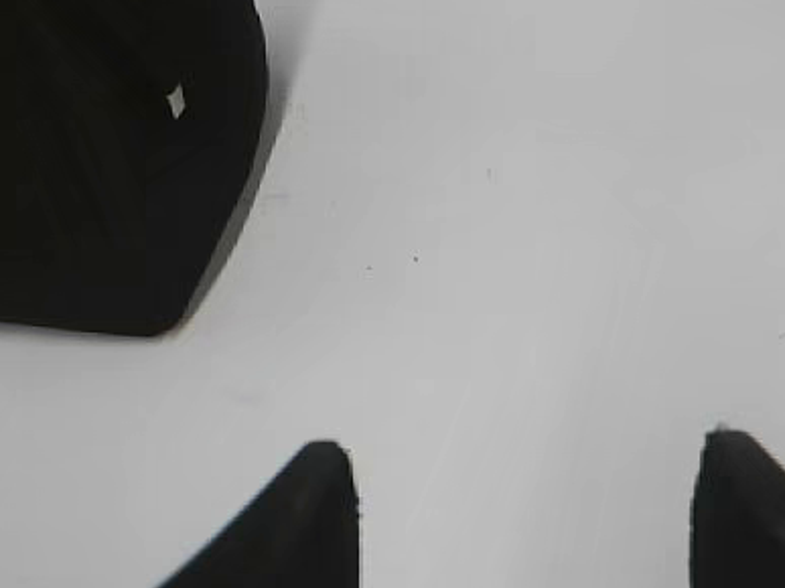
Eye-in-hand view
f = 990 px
I'm aiming for the black bag located at (59, 86): left or right from here?

left

Does the hand have to go higher or lower in its camera image to point at the black bag located at (59, 86)?

up

